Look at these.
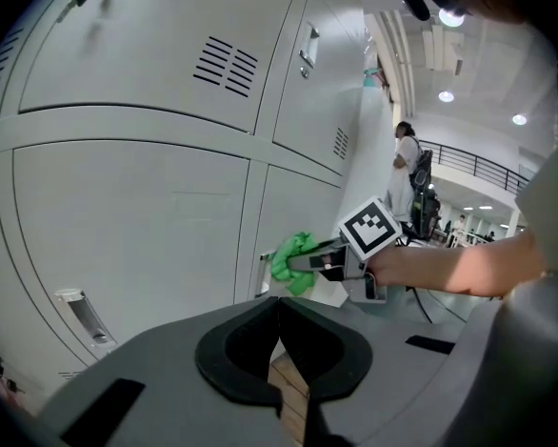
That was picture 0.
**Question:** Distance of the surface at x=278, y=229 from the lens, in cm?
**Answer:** about 25.5 cm

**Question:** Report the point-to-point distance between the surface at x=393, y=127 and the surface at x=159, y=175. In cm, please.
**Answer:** about 83.8 cm

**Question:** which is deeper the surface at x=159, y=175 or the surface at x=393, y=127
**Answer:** the surface at x=393, y=127

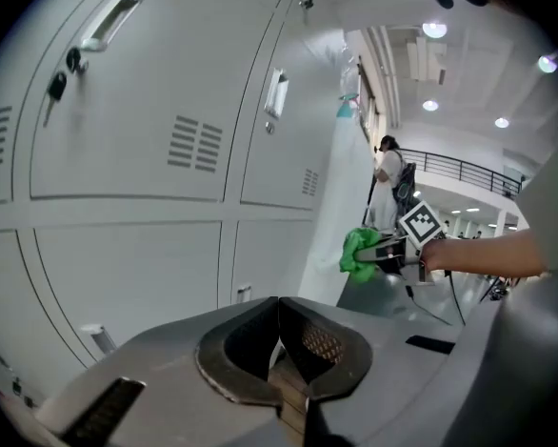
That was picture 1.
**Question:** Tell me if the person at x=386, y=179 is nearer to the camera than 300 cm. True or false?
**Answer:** true

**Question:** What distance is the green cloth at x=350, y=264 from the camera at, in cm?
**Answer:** about 30.5 cm

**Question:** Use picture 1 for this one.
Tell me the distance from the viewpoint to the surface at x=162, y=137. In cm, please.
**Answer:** about 12.8 cm

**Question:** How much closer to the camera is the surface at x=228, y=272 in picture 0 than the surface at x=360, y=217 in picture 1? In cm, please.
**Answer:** 56.0 cm

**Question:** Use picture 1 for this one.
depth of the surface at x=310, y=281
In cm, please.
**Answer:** about 52.7 cm

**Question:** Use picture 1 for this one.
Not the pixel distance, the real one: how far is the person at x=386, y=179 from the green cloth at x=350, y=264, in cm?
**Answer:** about 146.9 cm

